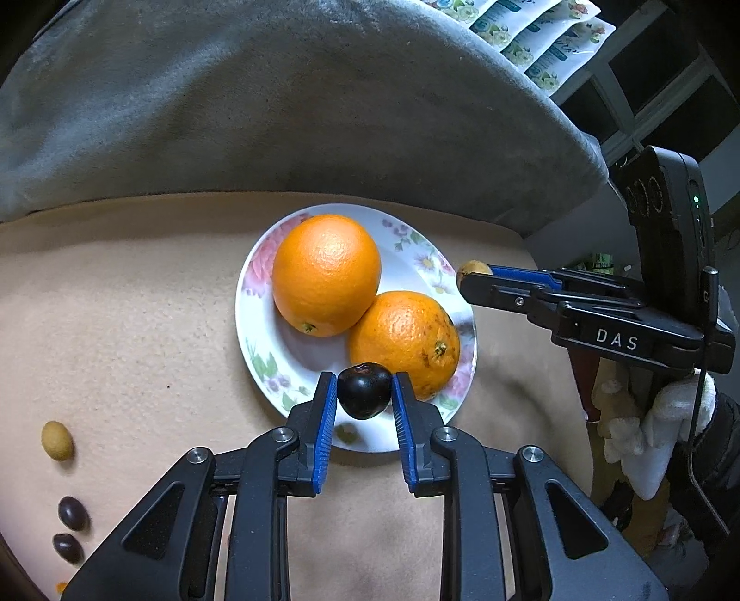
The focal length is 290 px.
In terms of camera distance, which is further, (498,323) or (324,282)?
(498,323)

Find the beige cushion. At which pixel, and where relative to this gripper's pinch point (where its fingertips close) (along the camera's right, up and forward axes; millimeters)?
(139, 324), offset (-144, 24, 10)

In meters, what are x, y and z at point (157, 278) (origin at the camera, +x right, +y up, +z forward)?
(-0.141, 0.020, 0.155)

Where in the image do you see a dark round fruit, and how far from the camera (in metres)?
[364, 393], 0.109 metres

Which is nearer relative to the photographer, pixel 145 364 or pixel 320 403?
pixel 320 403

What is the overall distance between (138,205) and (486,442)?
345mm

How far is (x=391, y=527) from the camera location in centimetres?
15.5

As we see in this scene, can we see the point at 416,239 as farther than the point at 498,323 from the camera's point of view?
No

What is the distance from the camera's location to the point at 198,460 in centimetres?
6.1

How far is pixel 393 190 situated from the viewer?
242 millimetres

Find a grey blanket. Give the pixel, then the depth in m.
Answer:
(278, 116), 0.135 m

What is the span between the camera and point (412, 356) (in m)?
0.152

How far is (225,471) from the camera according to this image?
6.3 cm

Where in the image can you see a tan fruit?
(57,440)

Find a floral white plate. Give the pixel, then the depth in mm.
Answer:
(252,319), 154 mm

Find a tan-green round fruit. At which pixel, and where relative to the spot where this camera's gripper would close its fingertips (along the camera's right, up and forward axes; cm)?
[472, 269], offset (6.7, 5.9, 3.7)

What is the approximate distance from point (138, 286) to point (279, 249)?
10.6 cm

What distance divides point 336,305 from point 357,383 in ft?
0.163

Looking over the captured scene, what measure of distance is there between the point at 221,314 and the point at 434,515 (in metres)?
0.211

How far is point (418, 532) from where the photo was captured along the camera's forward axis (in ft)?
0.522

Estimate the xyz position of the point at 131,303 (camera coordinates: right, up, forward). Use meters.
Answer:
(-0.154, 0.003, 0.141)

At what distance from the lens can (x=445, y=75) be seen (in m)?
0.135

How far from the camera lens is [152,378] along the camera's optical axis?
0.133m
